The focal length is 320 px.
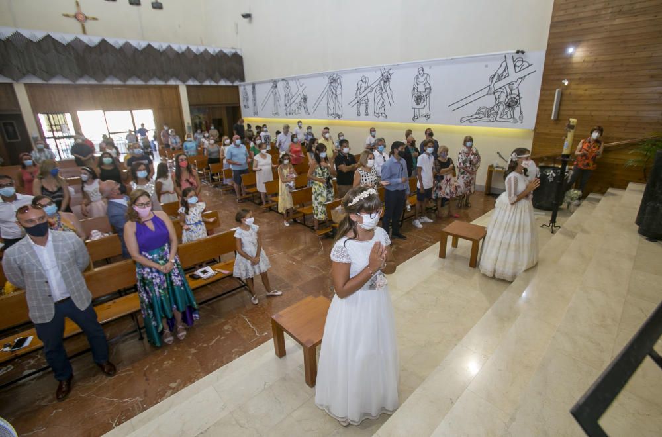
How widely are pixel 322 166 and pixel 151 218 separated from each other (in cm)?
340

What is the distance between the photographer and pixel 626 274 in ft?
10.6

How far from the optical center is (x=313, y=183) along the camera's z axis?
6340mm

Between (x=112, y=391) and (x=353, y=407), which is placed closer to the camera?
(x=353, y=407)

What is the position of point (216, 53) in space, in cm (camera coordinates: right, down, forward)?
(-576, -825, 1594)

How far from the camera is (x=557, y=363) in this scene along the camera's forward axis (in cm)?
225

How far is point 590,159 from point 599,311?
5.21 metres

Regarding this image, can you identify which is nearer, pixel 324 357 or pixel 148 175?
pixel 324 357

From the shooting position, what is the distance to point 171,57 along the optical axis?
14539 mm

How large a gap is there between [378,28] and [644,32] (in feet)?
21.9

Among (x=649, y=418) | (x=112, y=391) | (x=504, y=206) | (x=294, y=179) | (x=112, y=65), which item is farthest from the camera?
(x=112, y=65)

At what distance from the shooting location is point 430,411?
2238 mm

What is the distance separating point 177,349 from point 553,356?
3.55 m

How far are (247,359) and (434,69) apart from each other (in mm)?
8854

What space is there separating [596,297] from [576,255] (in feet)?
4.69

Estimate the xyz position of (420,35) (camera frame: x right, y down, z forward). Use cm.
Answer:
(260, -535, 929)

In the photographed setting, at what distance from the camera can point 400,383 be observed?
105 inches

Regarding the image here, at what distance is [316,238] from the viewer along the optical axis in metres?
6.23

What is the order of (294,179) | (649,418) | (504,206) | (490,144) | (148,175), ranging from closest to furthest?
(649,418)
(504,206)
(148,175)
(294,179)
(490,144)

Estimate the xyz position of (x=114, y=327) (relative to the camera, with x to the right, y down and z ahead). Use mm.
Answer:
(-2683, 1352, 3943)

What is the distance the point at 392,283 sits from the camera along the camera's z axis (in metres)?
4.25

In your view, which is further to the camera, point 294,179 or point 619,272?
point 294,179

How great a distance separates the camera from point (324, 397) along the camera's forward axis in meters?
2.37
